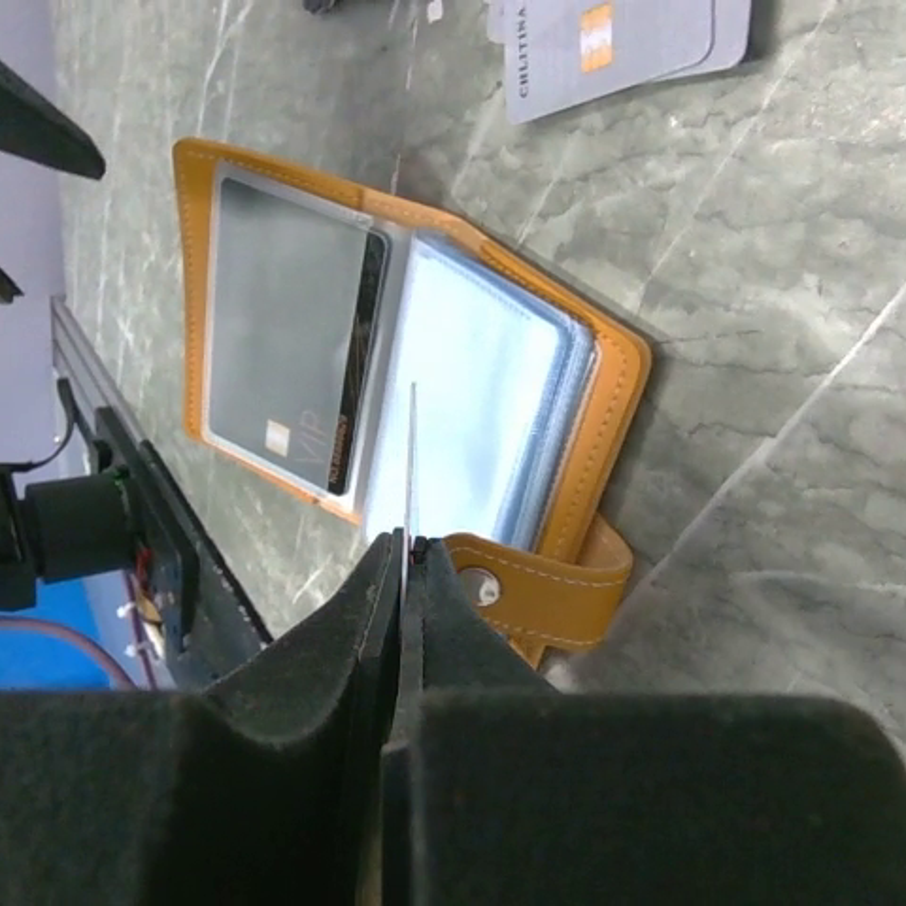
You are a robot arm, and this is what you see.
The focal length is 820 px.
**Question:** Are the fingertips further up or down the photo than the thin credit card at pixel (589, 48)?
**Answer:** In the photo, the fingertips appear further down.

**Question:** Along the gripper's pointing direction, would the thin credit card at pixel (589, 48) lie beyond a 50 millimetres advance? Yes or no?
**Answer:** Yes.

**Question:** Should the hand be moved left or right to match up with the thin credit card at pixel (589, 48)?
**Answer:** For the thin credit card at pixel (589, 48), it's right.

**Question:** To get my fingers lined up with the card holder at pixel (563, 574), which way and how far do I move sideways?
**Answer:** From here, 30 millimetres right.

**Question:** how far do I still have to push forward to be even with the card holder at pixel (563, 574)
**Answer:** Still 6 millimetres.

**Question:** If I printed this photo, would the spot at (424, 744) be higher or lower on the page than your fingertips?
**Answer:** In the photo, the spot at (424, 744) appears lower than the fingertips.

